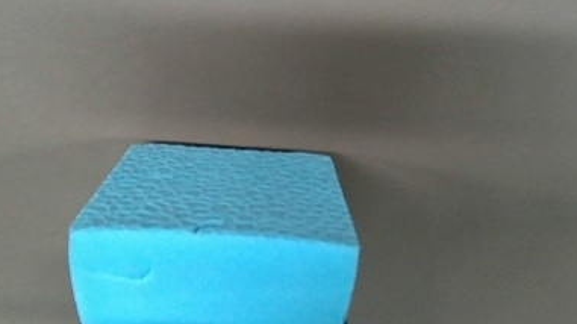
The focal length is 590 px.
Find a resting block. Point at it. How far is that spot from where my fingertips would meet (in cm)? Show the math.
Where the fingertips would meet: pixel (222, 323), depth ≈ 16.4 cm
Resting block: pixel (215, 255), depth ≈ 11.8 cm
Forward = object depth − fingertip depth = 11.8 − 16.4 = -4.6 cm
Right of the fingertips ≈ 0.2 cm
Down from the fingertips ≈ -3.0 cm
Total distance = √(forward² + right² + down²) = √((-4.6)² + 0.2² + (-3.0)²) = 5.5 cm
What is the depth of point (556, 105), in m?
0.184
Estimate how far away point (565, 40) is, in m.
0.178
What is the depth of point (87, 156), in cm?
19.4
